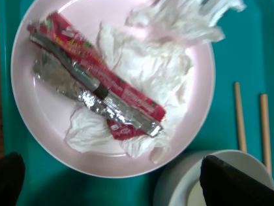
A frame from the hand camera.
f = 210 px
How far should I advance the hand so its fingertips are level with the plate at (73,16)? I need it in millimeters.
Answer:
About 128 mm.
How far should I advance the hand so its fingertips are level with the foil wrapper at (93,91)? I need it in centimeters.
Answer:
About 6.3 cm.
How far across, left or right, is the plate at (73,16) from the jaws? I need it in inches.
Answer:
1.4 in to the left.
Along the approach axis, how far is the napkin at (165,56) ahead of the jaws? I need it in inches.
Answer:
About 5.3 in.
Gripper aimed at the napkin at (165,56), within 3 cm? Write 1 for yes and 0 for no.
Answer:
0
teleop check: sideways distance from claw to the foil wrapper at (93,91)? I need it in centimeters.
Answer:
1.3 cm to the left.
